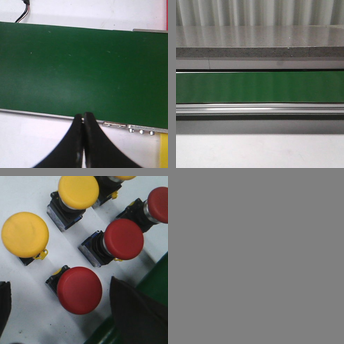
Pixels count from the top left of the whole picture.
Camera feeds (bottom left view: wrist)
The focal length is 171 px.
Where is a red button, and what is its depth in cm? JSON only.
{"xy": [79, 289], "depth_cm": 13.9}
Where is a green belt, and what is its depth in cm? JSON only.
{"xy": [154, 281], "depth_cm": 16.4}
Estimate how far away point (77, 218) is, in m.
0.197
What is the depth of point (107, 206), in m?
0.243
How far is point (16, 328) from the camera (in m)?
0.195
